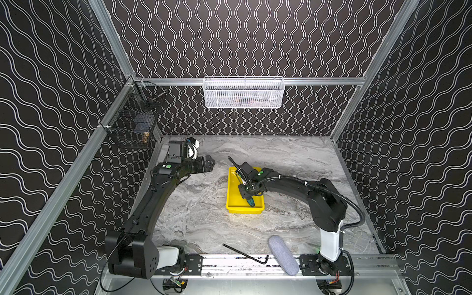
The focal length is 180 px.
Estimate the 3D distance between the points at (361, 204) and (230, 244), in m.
0.731
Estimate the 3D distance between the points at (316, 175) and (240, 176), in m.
0.515
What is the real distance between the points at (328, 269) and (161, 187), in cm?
64.3
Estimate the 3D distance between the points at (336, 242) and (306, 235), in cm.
27.2
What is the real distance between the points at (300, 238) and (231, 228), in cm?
31.5
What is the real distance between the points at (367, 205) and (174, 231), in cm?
96.8
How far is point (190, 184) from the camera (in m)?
1.006
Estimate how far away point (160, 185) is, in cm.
51.5
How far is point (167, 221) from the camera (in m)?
0.880
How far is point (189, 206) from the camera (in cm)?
92.8
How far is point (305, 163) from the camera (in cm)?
109.6
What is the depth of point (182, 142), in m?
0.630
